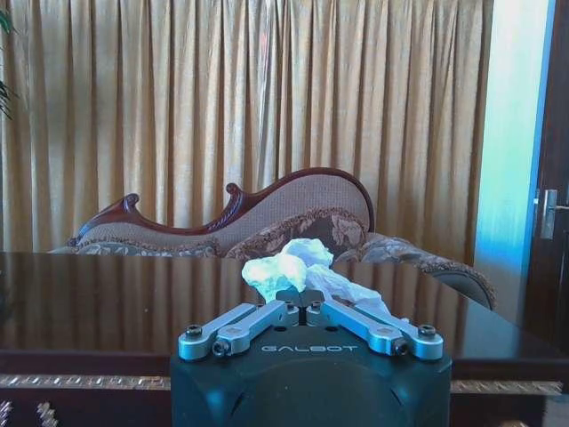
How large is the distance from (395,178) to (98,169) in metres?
2.11

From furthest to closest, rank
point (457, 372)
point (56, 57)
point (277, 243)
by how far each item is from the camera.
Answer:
point (56, 57), point (277, 243), point (457, 372)

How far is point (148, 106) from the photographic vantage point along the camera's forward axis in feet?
7.82

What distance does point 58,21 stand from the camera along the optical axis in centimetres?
228.4

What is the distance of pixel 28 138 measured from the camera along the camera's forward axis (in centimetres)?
233.8

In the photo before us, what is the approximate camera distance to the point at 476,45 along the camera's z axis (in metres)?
2.48

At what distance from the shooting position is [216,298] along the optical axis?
52.6cm

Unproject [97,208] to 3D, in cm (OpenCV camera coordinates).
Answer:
(-129.8, -4.8, 243.6)

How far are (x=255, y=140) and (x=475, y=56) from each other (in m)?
1.69

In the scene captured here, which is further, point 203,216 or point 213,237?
point 203,216

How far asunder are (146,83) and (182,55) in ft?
1.02

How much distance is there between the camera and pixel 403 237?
257.9 cm

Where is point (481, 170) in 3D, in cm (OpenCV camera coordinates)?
(123.8, -27.9, 214.4)

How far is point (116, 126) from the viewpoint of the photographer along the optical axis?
2384 millimetres

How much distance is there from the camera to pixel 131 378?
36.1 centimetres

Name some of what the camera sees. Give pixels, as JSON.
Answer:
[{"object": "paper wad", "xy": [297, 265]}]

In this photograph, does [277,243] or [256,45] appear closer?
[277,243]

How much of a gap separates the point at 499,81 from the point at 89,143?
262.8 centimetres
